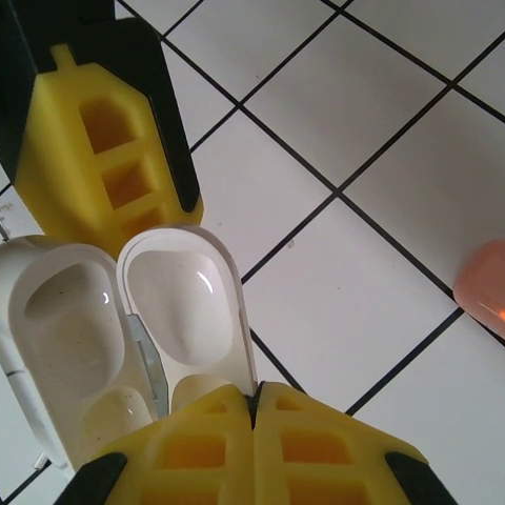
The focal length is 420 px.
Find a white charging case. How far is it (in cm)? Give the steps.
Position in the image: (105, 344)
Endpoints: (6, 371), (236, 271)
Apparent size = √((236 - 6)² + (371 - 271)²) = 251 px
True size ≈ 4.4 cm
Depth = focal length × true size / apparent size = 420 × 4.4 / 251 = 7.4 cm
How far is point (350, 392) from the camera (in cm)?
23.3
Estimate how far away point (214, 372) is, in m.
0.083
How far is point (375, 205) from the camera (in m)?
0.256
